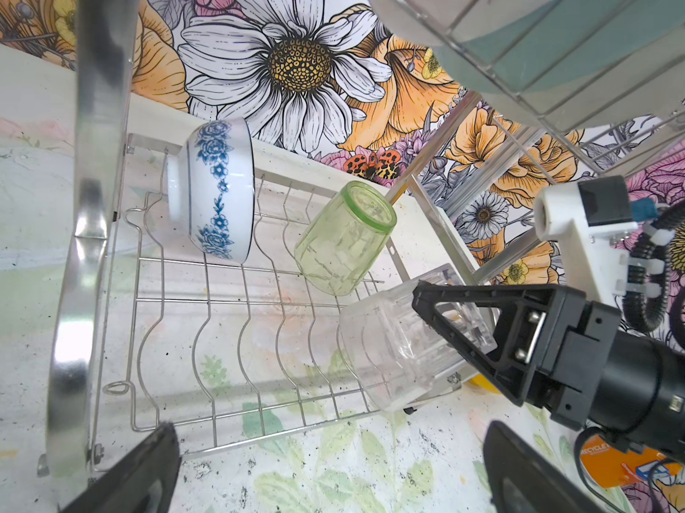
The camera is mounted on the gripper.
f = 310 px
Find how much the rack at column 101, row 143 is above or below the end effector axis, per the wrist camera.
up by 7.6 centimetres
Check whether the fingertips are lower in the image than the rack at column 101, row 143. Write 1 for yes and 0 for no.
1
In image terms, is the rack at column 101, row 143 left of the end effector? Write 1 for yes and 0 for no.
1
